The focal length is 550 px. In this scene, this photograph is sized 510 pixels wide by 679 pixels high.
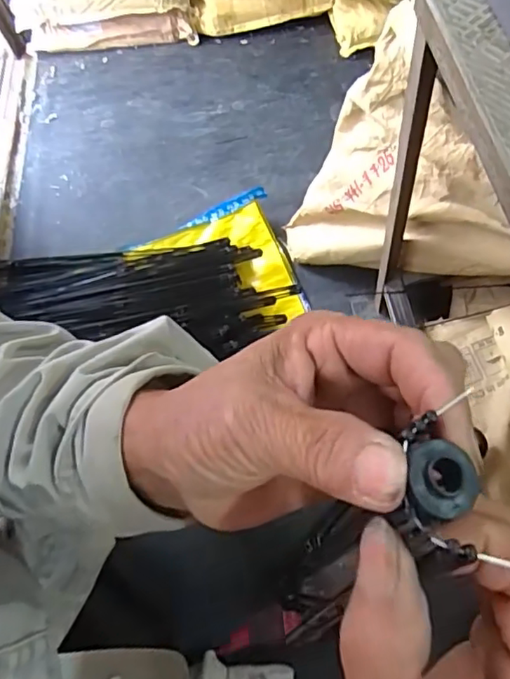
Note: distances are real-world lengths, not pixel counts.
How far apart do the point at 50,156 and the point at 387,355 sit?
1.564 meters

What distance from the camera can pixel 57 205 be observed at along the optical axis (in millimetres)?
1458

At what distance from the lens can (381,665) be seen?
0.149 meters

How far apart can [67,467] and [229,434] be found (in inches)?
3.81

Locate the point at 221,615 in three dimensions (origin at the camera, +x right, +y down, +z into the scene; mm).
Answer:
(-19, 206, 502)

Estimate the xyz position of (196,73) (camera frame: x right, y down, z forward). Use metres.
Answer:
(-0.176, -0.816, 1.589)

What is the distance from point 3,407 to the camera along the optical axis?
0.266 m

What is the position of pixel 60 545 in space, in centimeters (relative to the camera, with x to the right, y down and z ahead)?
(-11.4, 11.8, 40.1)

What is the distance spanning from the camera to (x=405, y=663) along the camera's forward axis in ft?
0.485

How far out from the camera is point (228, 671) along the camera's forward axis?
19.24 inches

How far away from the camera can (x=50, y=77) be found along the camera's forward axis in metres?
1.636

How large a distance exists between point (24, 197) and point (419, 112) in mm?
1148

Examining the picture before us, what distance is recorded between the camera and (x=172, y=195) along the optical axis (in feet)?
4.672

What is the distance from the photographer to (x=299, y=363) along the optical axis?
193 millimetres

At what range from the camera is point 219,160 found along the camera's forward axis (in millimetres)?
1447
